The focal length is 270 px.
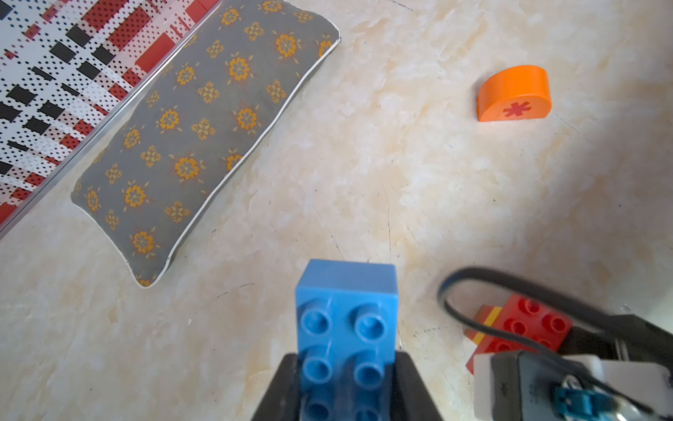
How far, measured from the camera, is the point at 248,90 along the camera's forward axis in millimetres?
321

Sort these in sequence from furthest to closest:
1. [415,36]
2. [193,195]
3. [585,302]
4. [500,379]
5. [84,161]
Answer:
[84,161] → [415,36] → [193,195] → [585,302] → [500,379]

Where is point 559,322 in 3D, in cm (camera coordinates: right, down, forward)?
(14.0, 6.6, 16.5)

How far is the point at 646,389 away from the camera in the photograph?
12.9 centimetres

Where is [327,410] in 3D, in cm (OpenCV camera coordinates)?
(-0.3, 6.0, 8.6)

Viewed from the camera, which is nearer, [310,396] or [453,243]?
[310,396]

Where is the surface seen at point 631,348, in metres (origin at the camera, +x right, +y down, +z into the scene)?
(0.171, 0.074, 0.150)

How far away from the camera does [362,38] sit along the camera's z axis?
13.98 inches

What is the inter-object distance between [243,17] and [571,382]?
0.416 meters

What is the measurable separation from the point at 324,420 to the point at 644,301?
292mm

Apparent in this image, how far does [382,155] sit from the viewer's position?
1.008 ft

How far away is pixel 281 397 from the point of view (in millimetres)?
72

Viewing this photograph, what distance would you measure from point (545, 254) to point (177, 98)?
16.23 inches

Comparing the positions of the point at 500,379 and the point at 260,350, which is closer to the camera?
the point at 500,379

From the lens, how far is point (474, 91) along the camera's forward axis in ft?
0.984

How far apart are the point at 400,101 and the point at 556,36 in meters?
0.177

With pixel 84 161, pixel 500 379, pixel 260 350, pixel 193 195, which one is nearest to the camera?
pixel 500 379

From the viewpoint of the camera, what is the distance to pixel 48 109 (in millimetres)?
421

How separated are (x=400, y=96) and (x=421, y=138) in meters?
0.057

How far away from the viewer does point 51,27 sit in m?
0.372

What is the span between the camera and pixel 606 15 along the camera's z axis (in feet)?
0.934

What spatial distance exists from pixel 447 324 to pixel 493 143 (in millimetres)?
179

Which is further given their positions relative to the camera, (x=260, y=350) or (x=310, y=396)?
(x=260, y=350)
